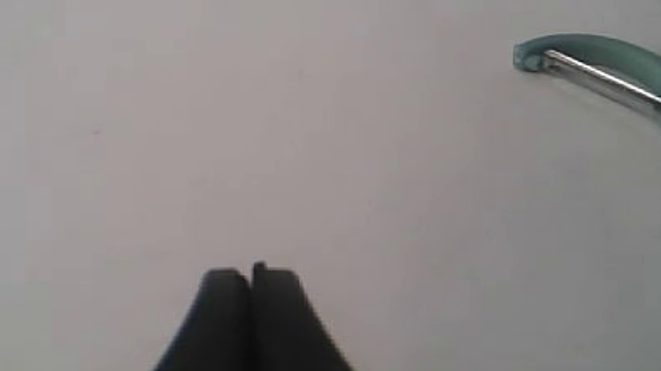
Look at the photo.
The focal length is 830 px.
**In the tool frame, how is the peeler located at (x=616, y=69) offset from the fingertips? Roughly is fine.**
The gripper should go 149 mm to the right, 30 mm down and 215 mm forward.

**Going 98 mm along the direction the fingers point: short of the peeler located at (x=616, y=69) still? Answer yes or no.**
Yes.

